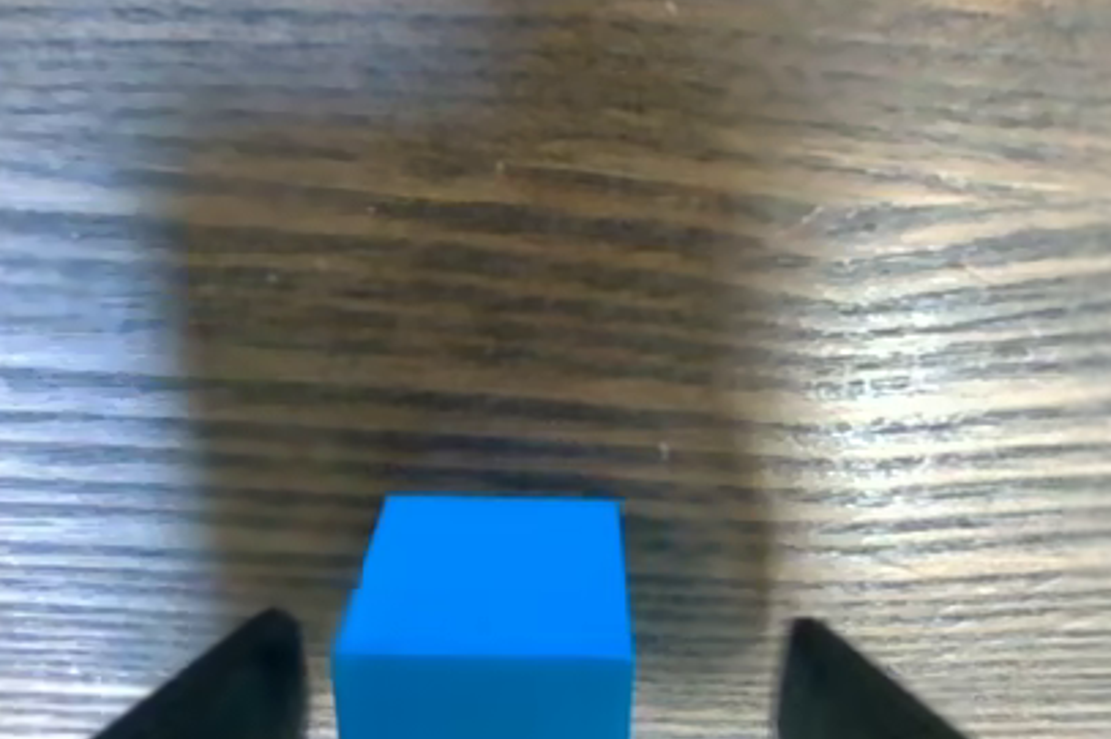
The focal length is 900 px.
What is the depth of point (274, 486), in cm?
9.9
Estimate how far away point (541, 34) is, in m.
0.081
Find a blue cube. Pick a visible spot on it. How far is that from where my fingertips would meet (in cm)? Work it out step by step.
Where the fingertips would meet: at (536, 665), depth ≈ 9.9 cm
Blue cube: at (487, 644), depth ≈ 7.5 cm
Ahead = object depth - fingertip depth = 7.5 - 9.9 = -2.4 cm
Right of the fingertips ≈ -0.4 cm
Down from the fingertips ≈ -0.9 cm
Distance = √(ahead² + right² + down²) = √((-2.4)² + (-0.4)² + (-0.9)²) = 2.6 cm
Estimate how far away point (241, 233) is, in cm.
8.8
